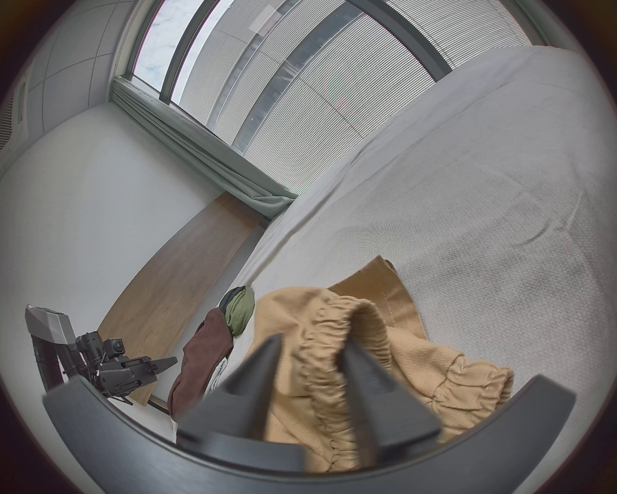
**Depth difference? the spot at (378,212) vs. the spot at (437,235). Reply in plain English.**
It's 104 mm farther away.

